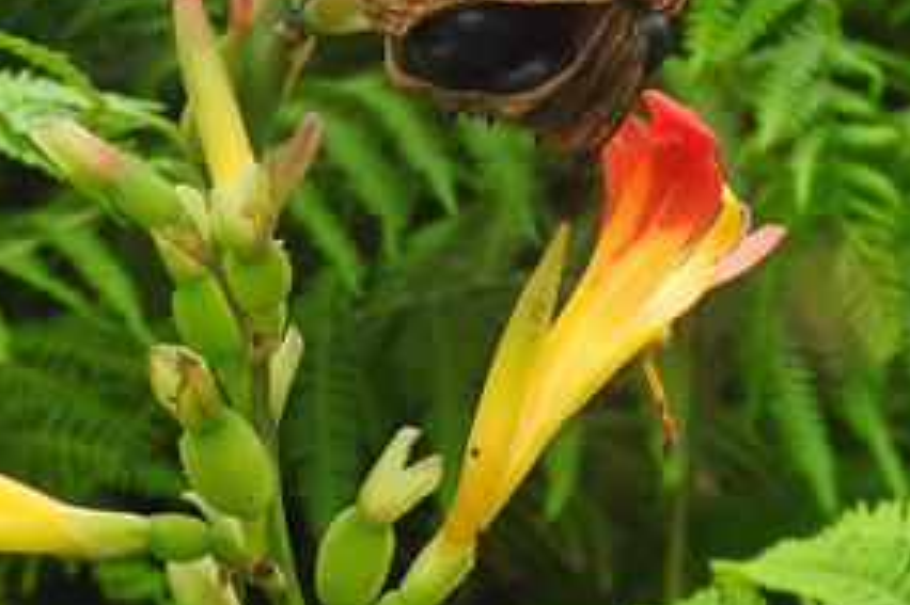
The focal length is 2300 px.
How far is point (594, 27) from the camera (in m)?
0.18
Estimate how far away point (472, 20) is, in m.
0.18
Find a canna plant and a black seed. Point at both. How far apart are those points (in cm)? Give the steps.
Canna plant: pixel (219, 241), depth ≈ 18.2 cm
Black seed: pixel (488, 49), depth ≈ 18.3 cm
Difference in the image plane ≈ 2.6 cm
Depth difference = 18.3 - 18.2 = 0.1 cm
Total distance = sqrt(difference in the image plane^2 + depth difference^2) = sqrt(2.6^2 + 0.1^2) = 2.6 cm
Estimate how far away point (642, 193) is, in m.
0.20
